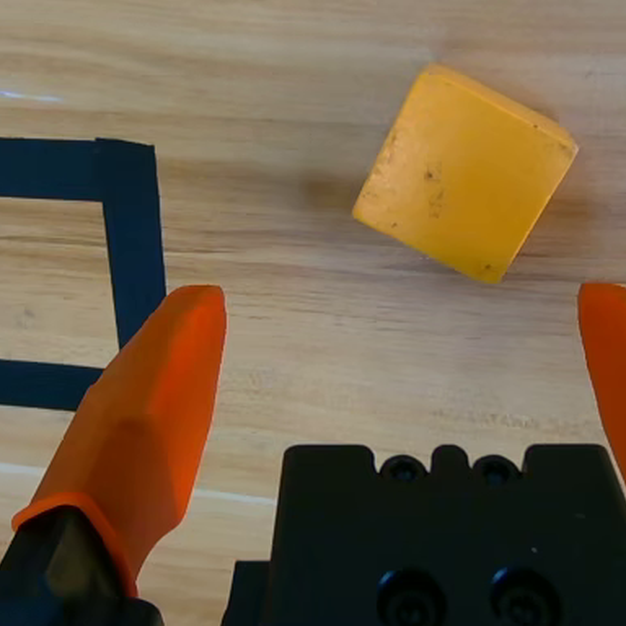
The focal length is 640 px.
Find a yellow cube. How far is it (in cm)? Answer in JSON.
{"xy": [468, 168], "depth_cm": 14.8}
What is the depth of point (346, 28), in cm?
17.9
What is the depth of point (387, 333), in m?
0.21
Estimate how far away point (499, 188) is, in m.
0.15
